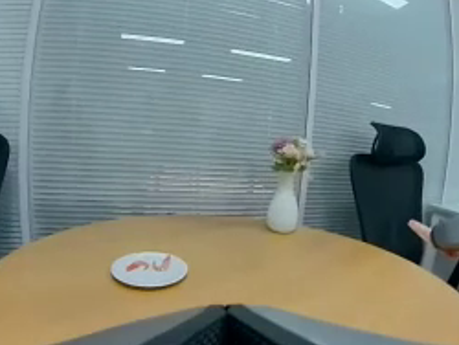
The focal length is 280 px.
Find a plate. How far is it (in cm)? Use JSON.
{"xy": [147, 268], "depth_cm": 53.3}
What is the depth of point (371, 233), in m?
0.966
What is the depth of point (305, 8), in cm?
105.5
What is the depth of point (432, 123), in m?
1.311
